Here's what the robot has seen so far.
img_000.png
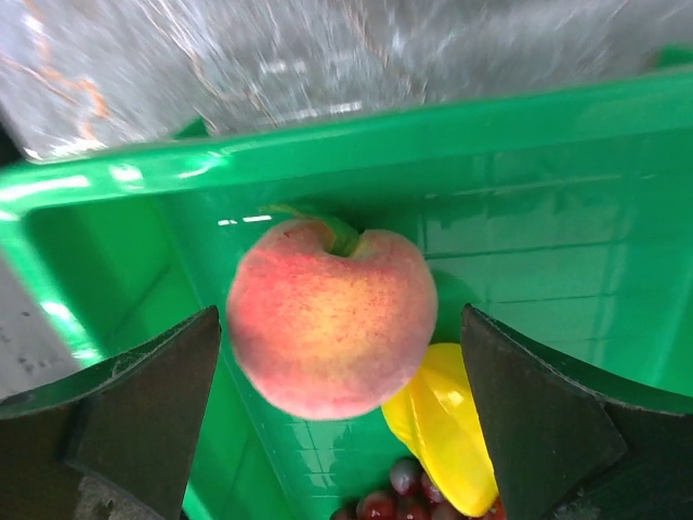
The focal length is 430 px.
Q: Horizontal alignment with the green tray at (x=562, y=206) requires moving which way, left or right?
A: right
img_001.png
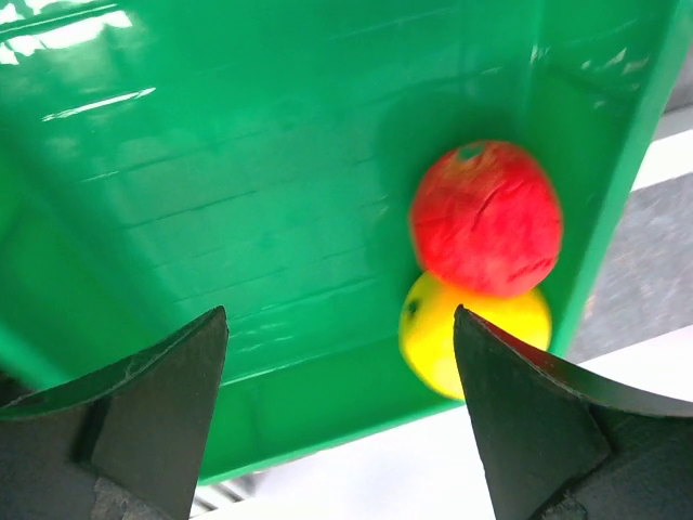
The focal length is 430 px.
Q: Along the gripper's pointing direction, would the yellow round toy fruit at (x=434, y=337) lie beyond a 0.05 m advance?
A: no
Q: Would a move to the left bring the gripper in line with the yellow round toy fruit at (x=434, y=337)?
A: no
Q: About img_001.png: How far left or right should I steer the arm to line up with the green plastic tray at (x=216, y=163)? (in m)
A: left by 0.053
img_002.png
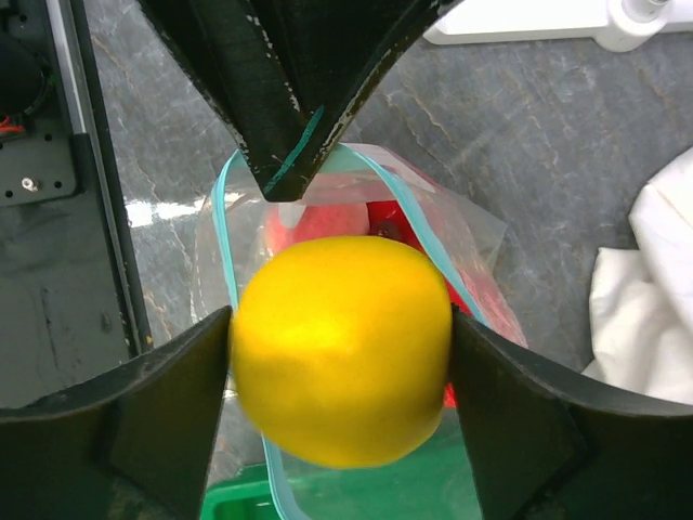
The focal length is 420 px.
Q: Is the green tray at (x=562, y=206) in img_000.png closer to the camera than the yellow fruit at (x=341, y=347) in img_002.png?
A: no
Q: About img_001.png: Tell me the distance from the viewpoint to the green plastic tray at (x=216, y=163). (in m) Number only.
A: 0.181
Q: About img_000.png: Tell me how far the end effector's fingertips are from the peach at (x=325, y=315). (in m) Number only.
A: 0.023
